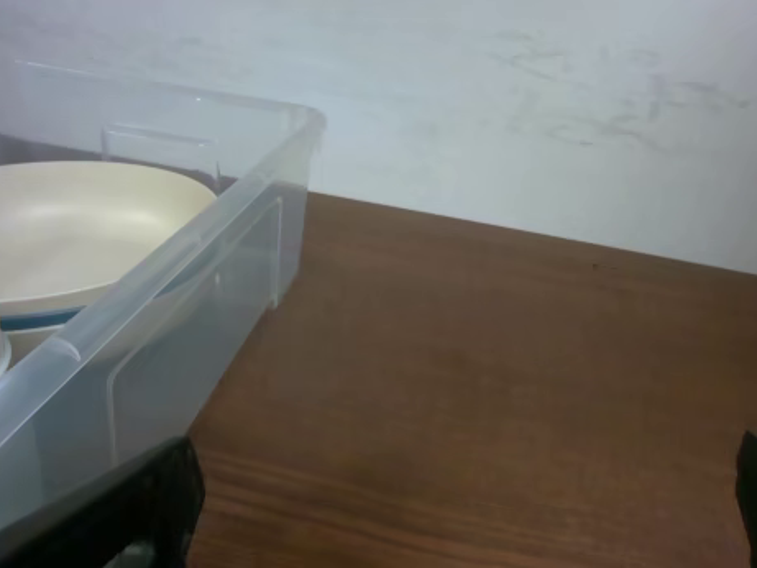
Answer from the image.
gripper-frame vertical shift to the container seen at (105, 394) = down 5.5 centimeters
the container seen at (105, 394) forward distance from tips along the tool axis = 9.1 centimeters
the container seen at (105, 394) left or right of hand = left
